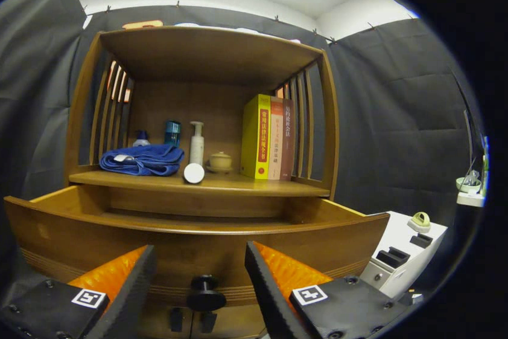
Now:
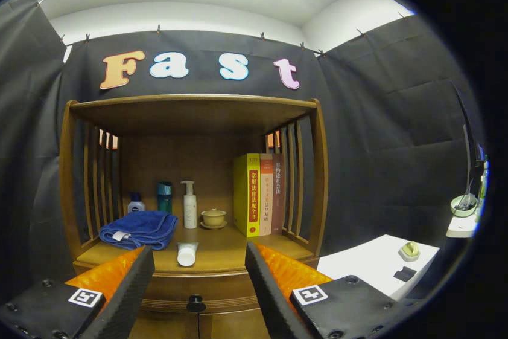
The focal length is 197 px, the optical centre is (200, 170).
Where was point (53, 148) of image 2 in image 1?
[63, 100]
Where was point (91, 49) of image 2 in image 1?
[111, 18]
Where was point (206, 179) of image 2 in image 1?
[215, 124]
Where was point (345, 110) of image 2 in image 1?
[353, 92]
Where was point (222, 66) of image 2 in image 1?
hidden
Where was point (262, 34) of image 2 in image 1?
[276, 17]
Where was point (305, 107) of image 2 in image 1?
[313, 52]
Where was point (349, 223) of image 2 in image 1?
[351, 202]
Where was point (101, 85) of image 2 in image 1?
hidden
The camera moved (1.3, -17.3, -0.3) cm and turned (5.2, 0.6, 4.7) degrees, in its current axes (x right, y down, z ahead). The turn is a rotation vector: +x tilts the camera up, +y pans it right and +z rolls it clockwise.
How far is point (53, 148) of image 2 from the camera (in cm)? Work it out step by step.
In image 1: (63, 100)
Lens distortion: too large to triangulate
Depth by eye: about 97.2 cm
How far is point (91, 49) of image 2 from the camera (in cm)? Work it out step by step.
In image 1: (111, 18)
Lens distortion: too large to triangulate
Depth by eye: about 112.9 cm
